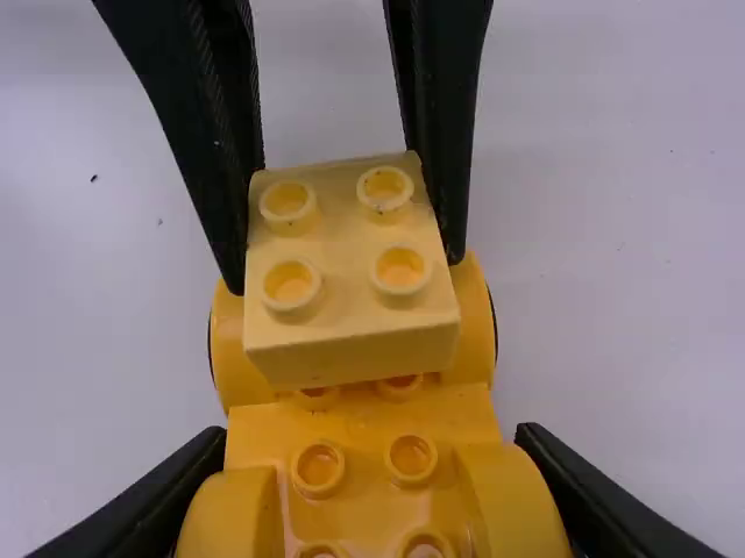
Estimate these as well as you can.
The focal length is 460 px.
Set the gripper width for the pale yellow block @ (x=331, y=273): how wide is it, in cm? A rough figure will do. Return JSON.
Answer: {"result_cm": 3}
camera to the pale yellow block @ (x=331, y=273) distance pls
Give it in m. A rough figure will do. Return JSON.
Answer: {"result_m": 0.07}
